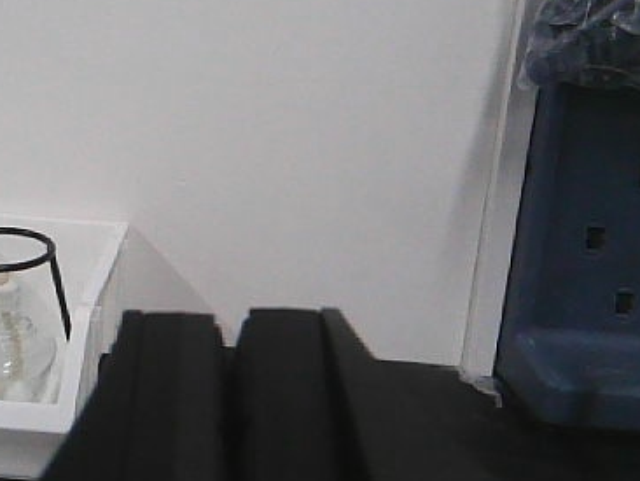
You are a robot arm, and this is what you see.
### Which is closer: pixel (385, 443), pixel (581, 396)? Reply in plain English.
In this photo, of pixel (385, 443) and pixel (581, 396), the one closer to the camera is pixel (385, 443).

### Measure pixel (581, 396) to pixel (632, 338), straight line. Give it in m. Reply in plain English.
The distance of pixel (581, 396) from pixel (632, 338) is about 0.111 m.

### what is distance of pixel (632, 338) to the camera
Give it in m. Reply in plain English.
From the viewpoint of this photo, pixel (632, 338) is 0.793 m away.

